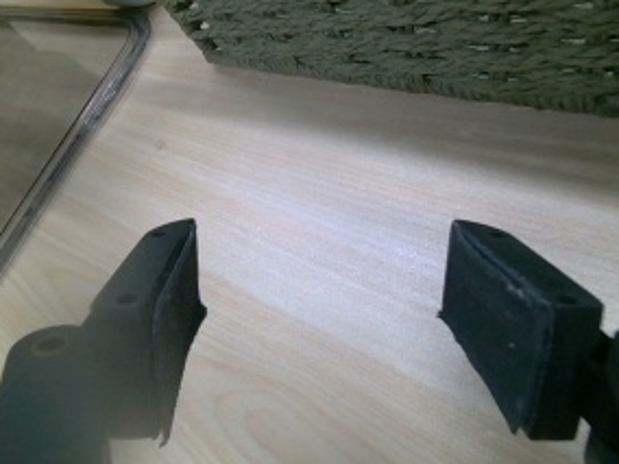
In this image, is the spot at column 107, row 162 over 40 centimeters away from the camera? No.
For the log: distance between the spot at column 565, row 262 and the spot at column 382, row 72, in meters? About 0.087 meters.
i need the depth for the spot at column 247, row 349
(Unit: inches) About 6.3 inches.
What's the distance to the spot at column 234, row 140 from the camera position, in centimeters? About 20.3 centimeters.
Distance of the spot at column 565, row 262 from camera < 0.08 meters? No.
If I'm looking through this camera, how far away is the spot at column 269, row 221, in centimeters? About 17.7 centimeters.
